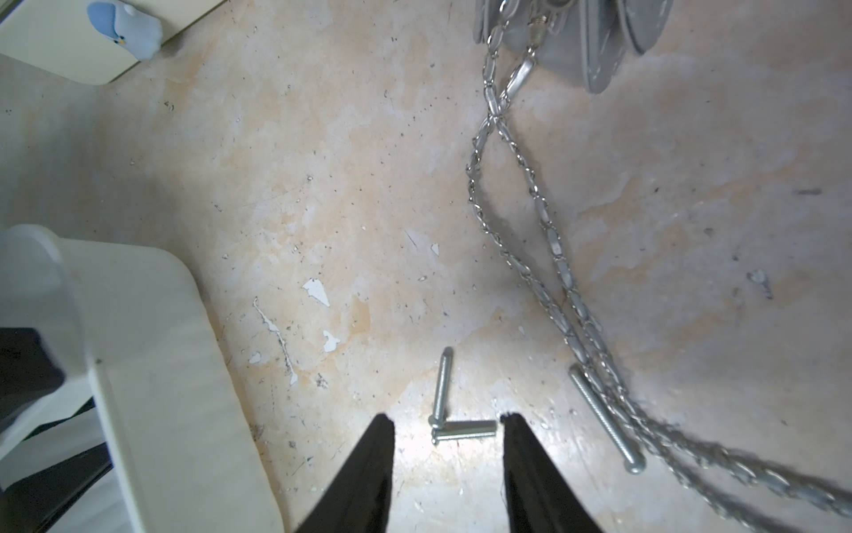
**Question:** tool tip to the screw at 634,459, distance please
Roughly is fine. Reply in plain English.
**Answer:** The screw at 634,459 is 0.09 m away.

